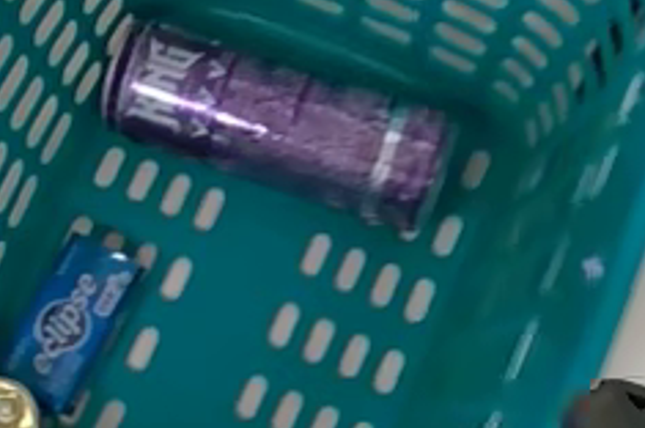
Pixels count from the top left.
width (the purple can @ (358, 149)) (cm): 5
the blue pack @ (69, 319) depth (from camera) (cm): 49
true length of the purple can @ (358, 149) (cm): 15
